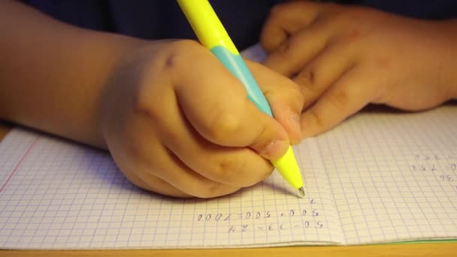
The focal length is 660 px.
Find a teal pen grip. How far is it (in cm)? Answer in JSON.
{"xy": [243, 77], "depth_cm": 31.2}
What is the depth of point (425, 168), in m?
0.357
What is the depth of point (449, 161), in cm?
36.4
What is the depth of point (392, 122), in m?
0.414
